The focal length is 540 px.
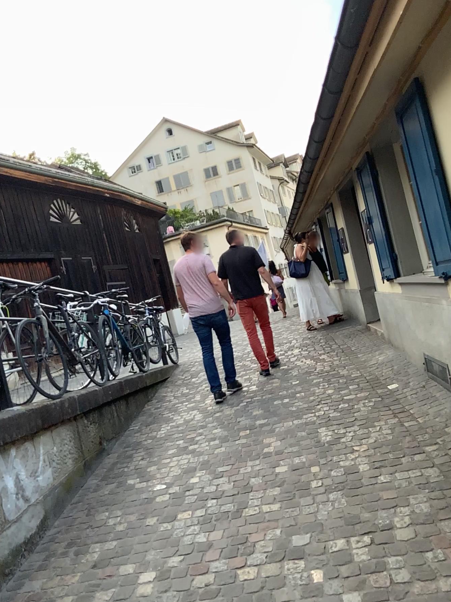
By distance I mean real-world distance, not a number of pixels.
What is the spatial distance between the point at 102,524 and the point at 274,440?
1.44 meters

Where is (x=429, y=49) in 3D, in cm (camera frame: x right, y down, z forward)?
(112, -138, 295)

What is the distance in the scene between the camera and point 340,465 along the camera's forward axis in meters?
3.48

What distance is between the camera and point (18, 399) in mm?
3826

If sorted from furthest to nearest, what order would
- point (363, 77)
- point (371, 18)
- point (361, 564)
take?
1. point (363, 77)
2. point (371, 18)
3. point (361, 564)

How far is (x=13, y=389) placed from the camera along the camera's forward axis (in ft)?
12.9

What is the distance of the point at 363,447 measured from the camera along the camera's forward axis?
3676 millimetres

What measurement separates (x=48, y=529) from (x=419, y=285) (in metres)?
3.26

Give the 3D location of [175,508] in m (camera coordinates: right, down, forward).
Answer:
(-0.32, 1.32, 3.44)

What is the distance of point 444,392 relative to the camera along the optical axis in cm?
440

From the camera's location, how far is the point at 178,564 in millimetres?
2810

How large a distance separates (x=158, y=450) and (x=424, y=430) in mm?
2172

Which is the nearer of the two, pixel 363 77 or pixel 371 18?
pixel 371 18

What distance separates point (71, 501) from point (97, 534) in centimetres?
66

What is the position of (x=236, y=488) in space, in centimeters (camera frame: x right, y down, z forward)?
(7, 122, 353)

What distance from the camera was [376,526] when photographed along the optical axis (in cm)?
271

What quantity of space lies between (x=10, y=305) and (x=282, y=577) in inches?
111

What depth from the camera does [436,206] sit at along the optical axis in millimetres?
3510

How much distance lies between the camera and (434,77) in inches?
118

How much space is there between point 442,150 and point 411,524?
2.09 meters

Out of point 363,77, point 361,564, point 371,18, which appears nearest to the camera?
point 361,564

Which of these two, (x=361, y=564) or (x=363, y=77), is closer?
(x=361, y=564)
